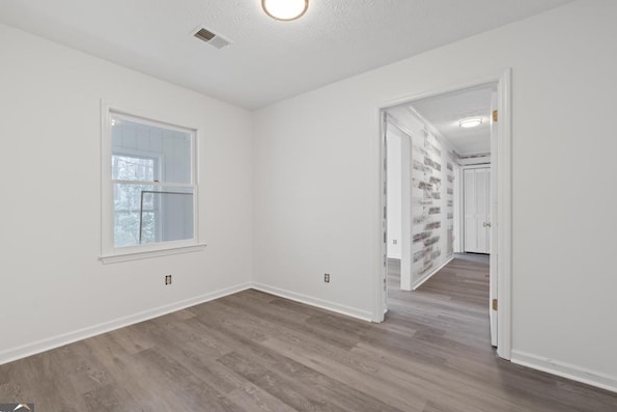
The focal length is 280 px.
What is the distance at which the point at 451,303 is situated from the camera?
3.48 meters

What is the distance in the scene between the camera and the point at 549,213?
2079mm

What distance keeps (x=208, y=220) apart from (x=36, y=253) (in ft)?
5.47

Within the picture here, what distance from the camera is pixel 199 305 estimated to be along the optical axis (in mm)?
3343

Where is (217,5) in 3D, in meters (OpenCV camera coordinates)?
(-0.66, -1.45, 1.96)

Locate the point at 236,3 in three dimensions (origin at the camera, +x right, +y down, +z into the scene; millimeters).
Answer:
(-514, -1443, 1939)

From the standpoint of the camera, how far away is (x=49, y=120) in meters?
2.30

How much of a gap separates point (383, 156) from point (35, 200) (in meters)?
3.20

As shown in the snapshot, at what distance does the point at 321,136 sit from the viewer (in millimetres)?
3344

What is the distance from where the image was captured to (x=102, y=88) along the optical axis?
2.61 meters

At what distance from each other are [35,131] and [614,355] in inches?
181

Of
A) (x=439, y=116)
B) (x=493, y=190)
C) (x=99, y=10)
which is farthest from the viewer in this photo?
(x=439, y=116)

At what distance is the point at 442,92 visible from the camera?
8.28ft

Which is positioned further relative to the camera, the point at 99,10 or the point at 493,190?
the point at 493,190

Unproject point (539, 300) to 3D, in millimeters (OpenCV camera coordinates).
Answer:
(1712, 699, 2112)

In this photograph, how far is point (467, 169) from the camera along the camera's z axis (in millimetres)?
7555

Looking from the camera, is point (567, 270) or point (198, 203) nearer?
point (567, 270)

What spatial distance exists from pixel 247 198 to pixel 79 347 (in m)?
2.46

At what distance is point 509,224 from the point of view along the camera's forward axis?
7.23 feet

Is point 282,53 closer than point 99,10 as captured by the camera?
No

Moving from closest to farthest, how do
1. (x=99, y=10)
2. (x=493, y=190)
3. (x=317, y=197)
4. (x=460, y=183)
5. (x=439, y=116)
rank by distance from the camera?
(x=99, y=10) → (x=493, y=190) → (x=317, y=197) → (x=439, y=116) → (x=460, y=183)

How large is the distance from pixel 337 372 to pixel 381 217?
4.93 ft

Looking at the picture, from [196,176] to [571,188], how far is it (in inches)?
142
